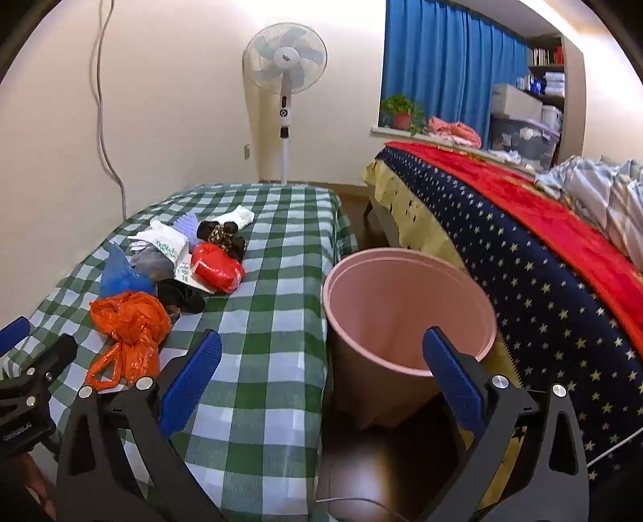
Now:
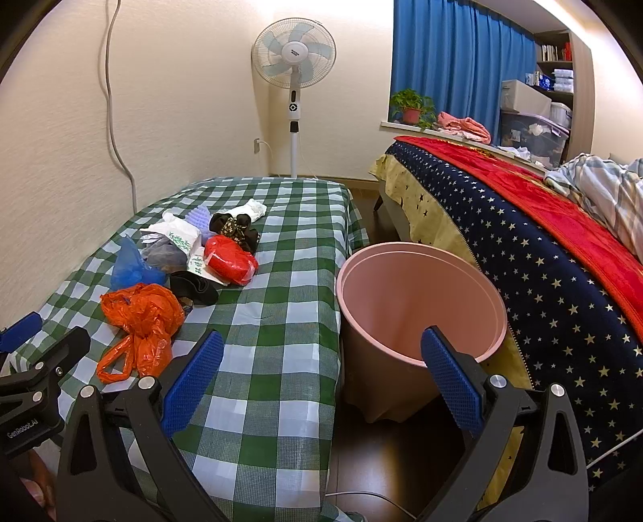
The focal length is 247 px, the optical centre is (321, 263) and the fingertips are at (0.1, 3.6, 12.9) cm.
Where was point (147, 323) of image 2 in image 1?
[135, 331]
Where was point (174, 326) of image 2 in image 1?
[161, 334]
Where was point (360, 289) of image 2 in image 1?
[347, 296]
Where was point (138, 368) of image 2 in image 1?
[126, 375]
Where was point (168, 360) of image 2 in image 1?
[159, 366]
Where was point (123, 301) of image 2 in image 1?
[112, 309]
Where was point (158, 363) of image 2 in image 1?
[145, 371]
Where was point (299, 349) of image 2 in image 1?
[284, 358]
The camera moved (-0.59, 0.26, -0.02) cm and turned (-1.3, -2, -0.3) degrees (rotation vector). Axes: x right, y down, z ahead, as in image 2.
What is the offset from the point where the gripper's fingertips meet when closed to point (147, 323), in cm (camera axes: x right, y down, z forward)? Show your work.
In image 1: (135, 331)
Lens distortion: too large to triangulate
Estimated depth: about 18.2 cm
Right of the camera: about -16.0 cm
Down from the camera: about 5.5 cm
From the fingertips = (right, down, depth) - fingertips = (-16.0, 5.5, 18.2) - (0.1, 3.6, 12.9) = (-16.1, 1.9, 5.3) cm
Between the fingers? no
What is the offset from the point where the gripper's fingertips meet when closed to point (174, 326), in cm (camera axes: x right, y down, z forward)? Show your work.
In image 1: (161, 334)
Lens distortion: too large to triangulate
Estimated depth: about 20.1 cm
Right of the camera: about -14.0 cm
Down from the camera: about 6.0 cm
From the fingertips = (right, down, depth) - fingertips = (-14.0, 6.0, 20.1) - (0.1, 3.6, 12.9) = (-14.1, 2.4, 7.2) cm
Between the fingers? no
